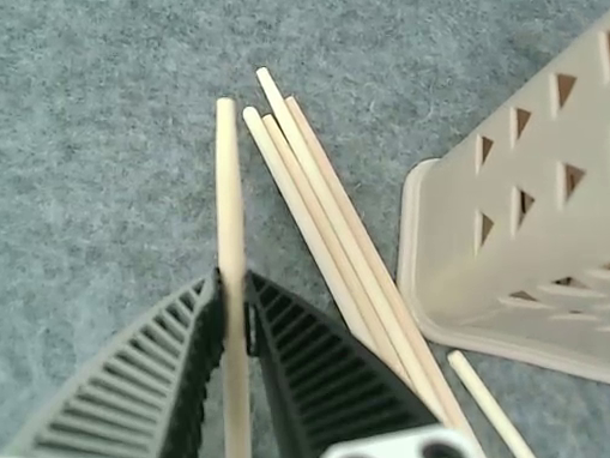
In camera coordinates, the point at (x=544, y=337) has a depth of 168 mm.
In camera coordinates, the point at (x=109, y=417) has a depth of 85 mm.
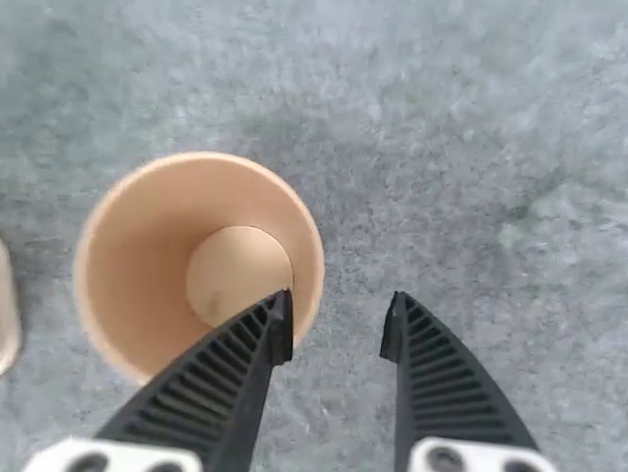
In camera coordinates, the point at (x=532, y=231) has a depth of 238 mm.
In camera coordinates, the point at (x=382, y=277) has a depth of 233 mm.
